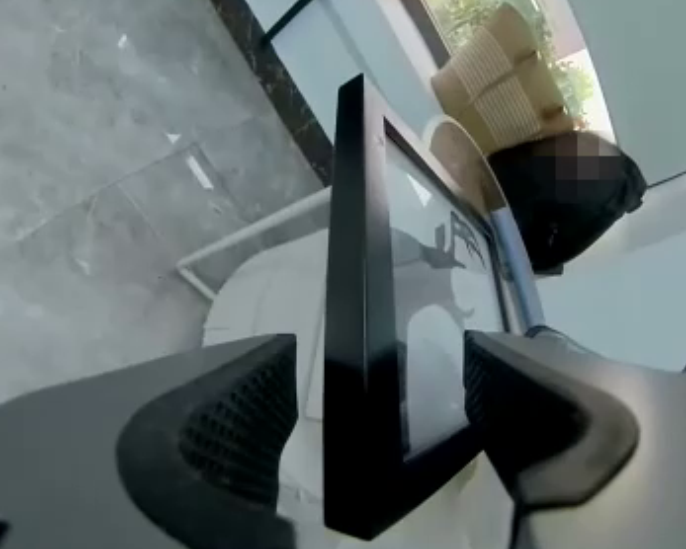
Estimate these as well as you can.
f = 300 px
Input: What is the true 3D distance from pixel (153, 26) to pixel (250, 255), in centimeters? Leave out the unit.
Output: 58.9
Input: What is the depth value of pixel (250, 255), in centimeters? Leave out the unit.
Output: 63.1
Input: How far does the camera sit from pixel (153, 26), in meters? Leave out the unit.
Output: 0.490
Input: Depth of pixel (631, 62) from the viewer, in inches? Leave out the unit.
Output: 17.3
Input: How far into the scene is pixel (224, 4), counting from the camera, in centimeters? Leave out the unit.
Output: 59.9
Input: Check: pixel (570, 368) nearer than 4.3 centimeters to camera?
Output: no
